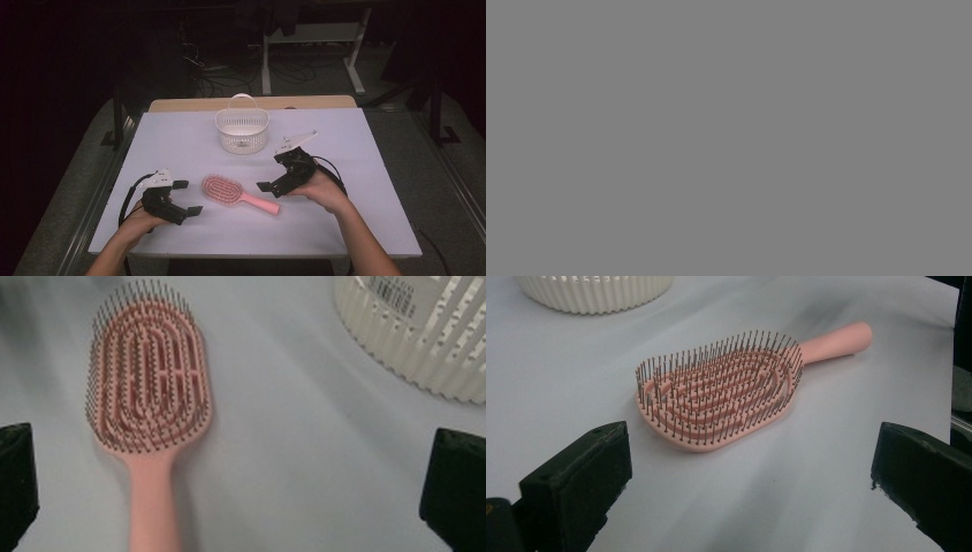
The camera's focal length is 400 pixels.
Is the separation between the basket located at (466, 289) and the camera under 13 cm?
1) Yes 2) No
2
What's the camera's distance to the surface at (229, 442)?
1) 23 cm 2) 11 cm 3) 46 cm
1
How far back from the lens is the brush located at (151, 380)?
1) 24 cm 2) 12 cm
1
